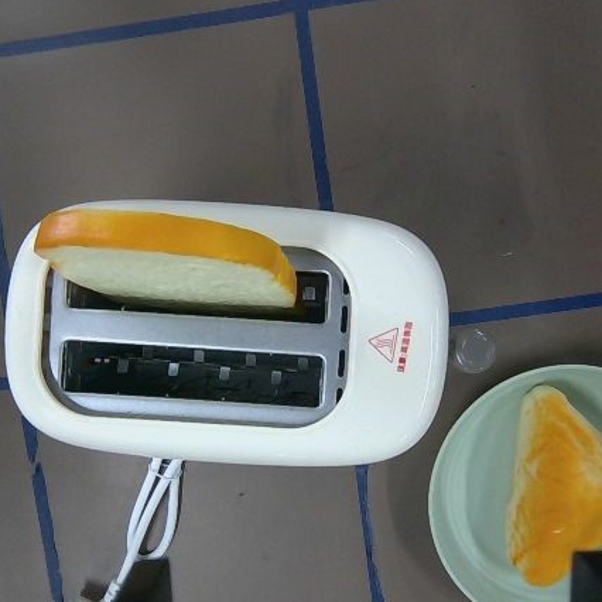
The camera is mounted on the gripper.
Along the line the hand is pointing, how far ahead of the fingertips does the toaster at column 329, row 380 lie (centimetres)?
17
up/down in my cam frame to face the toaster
up
